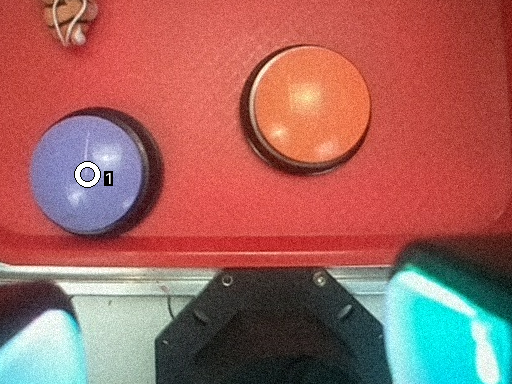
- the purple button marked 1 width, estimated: 6.9 centimetres
